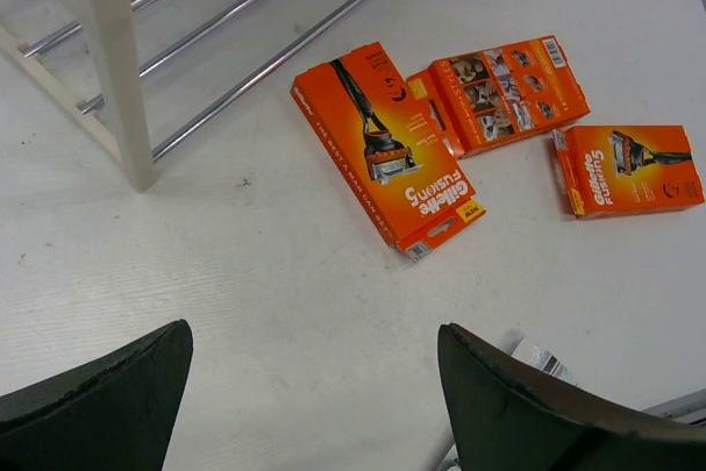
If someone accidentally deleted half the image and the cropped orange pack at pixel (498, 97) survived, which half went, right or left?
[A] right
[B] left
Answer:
B
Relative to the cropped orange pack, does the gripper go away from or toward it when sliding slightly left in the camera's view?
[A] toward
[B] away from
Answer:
B
